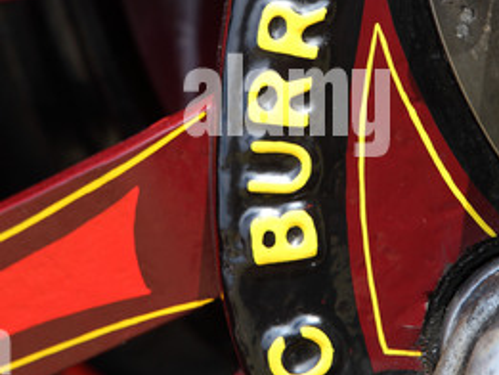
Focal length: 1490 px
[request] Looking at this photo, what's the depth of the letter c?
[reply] ~0.718 m.
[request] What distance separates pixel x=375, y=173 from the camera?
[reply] ~0.717 m.
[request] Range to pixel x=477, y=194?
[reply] ~0.725 m.
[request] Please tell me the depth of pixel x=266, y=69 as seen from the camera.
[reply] ~0.701 m.
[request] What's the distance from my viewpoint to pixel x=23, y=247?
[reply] ~0.727 m.
